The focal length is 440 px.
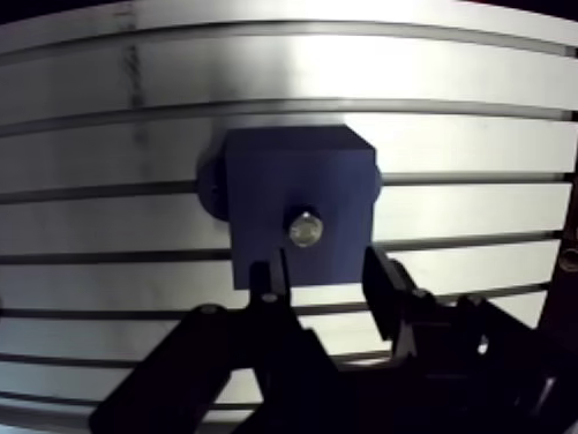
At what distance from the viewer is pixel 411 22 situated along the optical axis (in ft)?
0.843

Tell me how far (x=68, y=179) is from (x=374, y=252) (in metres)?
0.212

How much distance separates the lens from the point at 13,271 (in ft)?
0.966

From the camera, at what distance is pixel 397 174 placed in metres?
0.301

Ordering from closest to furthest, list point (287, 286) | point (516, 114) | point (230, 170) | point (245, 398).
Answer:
1. point (287, 286)
2. point (230, 170)
3. point (516, 114)
4. point (245, 398)

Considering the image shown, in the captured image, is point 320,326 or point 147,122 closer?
point 147,122

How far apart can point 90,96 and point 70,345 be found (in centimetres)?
20.4

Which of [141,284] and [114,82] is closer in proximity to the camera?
[114,82]

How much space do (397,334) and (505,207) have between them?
0.223 metres

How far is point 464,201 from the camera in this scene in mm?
307

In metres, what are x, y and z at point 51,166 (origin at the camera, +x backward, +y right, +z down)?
(-0.268, -0.160, -0.035)

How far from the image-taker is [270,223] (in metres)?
0.222

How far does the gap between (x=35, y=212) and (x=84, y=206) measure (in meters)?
0.041

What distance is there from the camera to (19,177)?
0.268m

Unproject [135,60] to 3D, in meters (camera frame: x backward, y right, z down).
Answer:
(-0.251, -0.093, -0.098)

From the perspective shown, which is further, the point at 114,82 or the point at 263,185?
the point at 114,82

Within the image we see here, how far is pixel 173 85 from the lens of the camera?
25.9 centimetres

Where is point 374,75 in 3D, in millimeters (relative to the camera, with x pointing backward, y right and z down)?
(-269, 55, -89)

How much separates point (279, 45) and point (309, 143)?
7.5 centimetres

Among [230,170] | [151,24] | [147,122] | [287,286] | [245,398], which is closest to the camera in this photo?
[287,286]

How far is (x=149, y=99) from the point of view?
0.260m

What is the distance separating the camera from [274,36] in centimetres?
25.4

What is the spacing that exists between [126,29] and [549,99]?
0.985 feet
